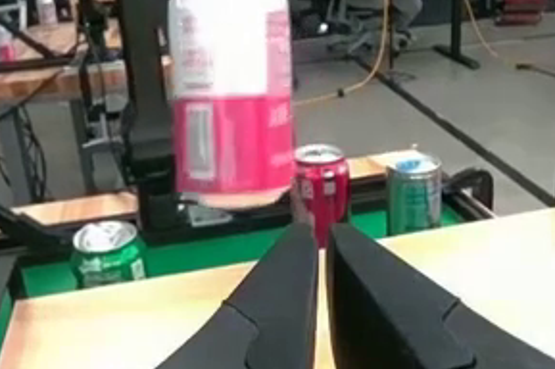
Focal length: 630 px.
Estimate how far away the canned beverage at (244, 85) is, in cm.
30.7
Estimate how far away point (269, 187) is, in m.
0.305
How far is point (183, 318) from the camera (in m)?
0.321
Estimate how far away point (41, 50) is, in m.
1.193
